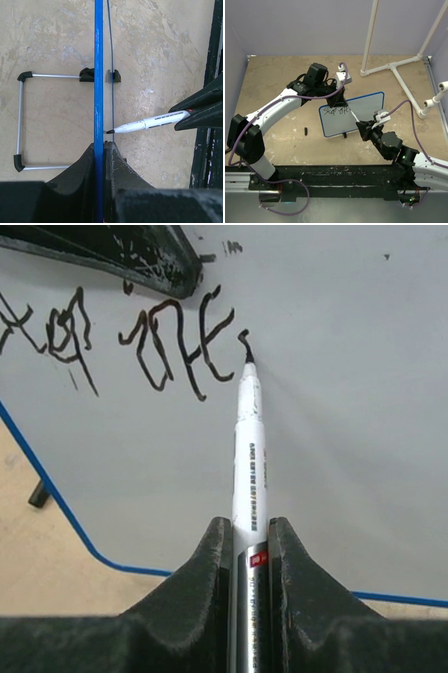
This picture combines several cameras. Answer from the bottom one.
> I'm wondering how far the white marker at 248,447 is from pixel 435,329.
around 7.2 cm
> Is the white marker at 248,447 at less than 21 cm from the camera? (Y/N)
Y
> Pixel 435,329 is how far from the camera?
around 15.9 cm
